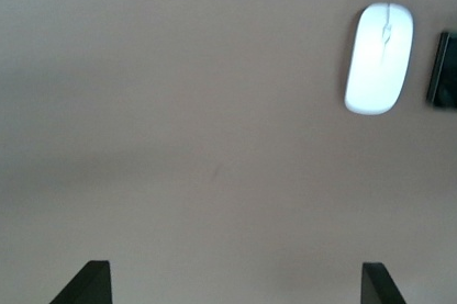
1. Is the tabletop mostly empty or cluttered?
mostly empty
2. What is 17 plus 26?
43
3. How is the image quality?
The image is slightly soft and grainy, with fairly dim, uneven lighting.
4. fingertips to the mouse at pixel column 379, row 58 under 60 cm? Answer yes or no.
yes
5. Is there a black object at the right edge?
Yes, a black object is partly visible at the right edge.
